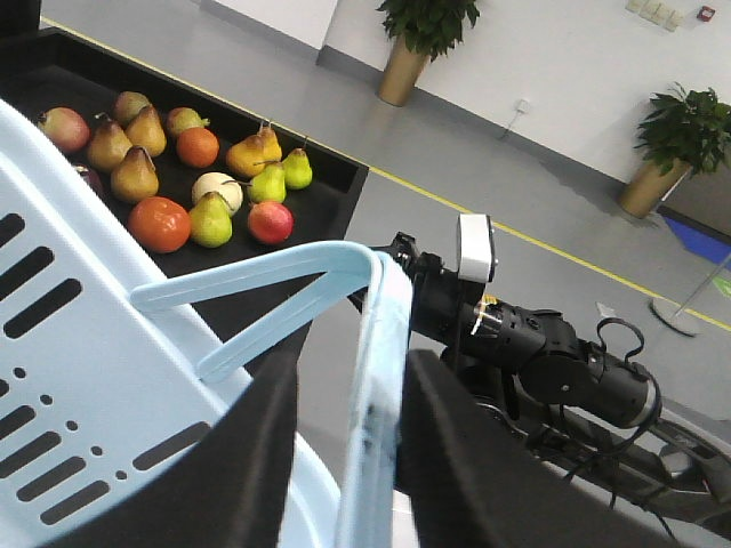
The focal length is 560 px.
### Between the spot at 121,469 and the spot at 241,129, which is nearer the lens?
the spot at 121,469

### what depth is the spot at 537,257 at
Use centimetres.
336.0 cm

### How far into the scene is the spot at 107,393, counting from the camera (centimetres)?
25.3 cm

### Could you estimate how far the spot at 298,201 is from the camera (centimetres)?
114.6 cm

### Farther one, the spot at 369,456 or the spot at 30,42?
the spot at 30,42

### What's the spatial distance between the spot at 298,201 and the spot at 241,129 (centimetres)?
21.7 cm

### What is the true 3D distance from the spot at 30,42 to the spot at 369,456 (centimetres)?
127.7 cm

